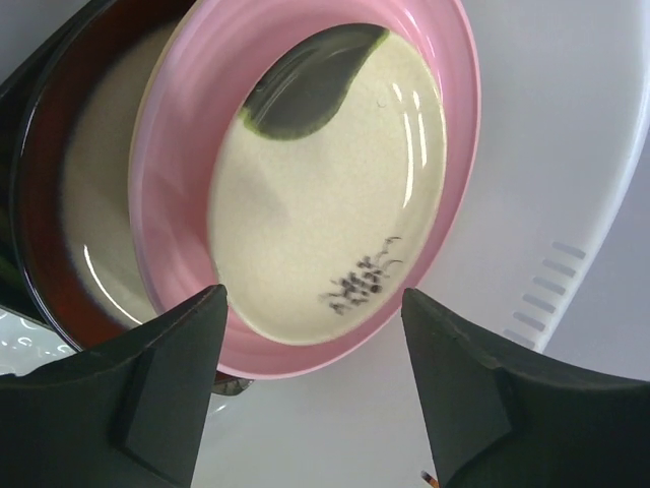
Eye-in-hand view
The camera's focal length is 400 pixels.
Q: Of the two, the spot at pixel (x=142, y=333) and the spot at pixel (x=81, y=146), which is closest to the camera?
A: The spot at pixel (x=142, y=333) is the nearer one.
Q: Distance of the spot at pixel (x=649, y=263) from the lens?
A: I'd say 32.7 centimetres.
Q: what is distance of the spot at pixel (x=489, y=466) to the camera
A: It's 7.7 centimetres away.
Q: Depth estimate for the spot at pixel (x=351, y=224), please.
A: I'd say 21.1 centimetres.
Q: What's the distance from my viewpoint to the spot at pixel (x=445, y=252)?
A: Somewhere near 25.3 centimetres.
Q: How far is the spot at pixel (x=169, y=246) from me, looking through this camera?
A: Close to 14.7 centimetres.
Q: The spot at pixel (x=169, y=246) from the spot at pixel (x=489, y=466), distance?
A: About 12.1 centimetres, straight-line.
